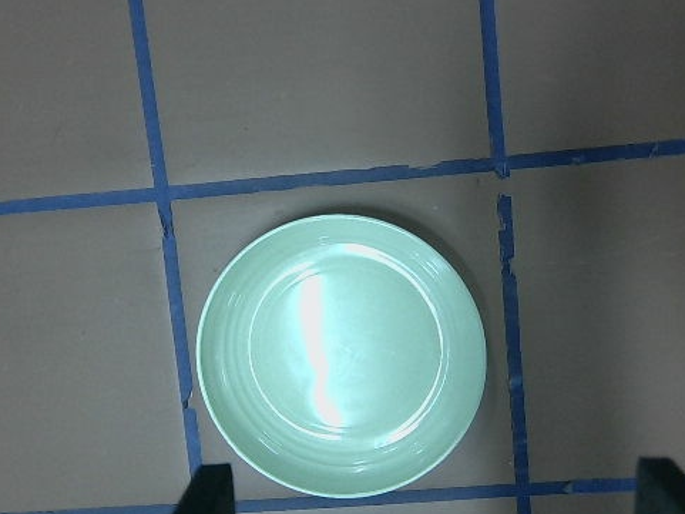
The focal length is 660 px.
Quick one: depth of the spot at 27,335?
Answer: 51.2 centimetres
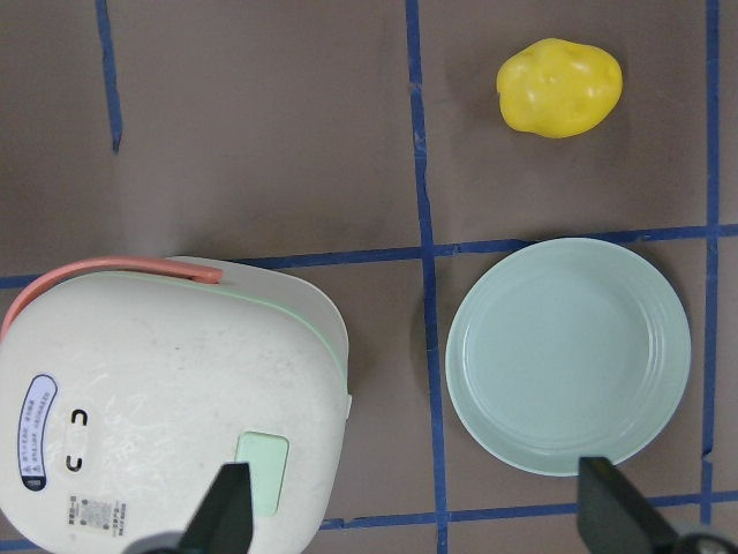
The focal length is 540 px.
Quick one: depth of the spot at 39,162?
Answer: 43.9 centimetres
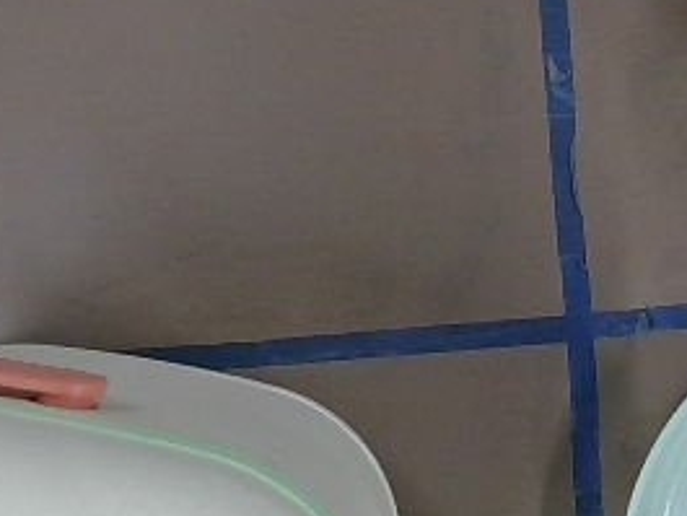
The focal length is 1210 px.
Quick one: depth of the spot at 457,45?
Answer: 44.1 centimetres
